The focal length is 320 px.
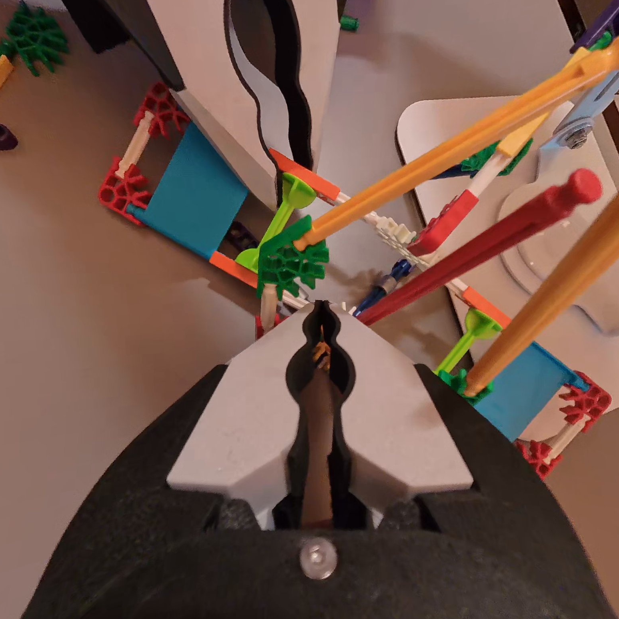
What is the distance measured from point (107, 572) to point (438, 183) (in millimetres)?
231

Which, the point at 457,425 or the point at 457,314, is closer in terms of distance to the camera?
the point at 457,425

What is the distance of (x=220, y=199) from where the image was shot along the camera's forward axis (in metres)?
0.16

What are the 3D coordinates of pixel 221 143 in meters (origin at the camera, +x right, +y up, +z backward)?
(-0.034, 0.063, -0.132)

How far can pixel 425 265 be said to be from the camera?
0.488ft

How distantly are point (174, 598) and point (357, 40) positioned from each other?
0.29 m

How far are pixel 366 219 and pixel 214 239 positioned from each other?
7.3cm

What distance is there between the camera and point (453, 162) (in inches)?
3.34

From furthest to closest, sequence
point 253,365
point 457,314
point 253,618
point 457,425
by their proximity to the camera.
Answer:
point 457,314
point 253,365
point 457,425
point 253,618

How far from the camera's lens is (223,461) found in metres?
0.07

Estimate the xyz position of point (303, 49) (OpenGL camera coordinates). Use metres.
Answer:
(-0.002, 0.095, -0.127)

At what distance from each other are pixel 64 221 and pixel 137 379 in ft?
0.27

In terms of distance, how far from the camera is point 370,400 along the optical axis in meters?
0.08

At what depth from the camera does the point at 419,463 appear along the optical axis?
0.06m

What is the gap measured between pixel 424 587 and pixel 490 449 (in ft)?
0.12

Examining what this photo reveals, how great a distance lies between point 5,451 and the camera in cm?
13.3

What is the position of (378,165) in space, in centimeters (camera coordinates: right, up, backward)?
(4.4, 8.8, -20.8)

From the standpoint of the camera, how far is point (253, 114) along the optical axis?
5.05 inches

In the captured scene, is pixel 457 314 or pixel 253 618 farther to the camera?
pixel 457 314

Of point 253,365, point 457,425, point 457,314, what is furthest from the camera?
point 457,314

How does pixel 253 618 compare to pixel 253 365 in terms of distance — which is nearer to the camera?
pixel 253 618

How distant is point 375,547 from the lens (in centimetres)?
4.7

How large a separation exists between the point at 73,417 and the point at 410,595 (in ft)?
0.50
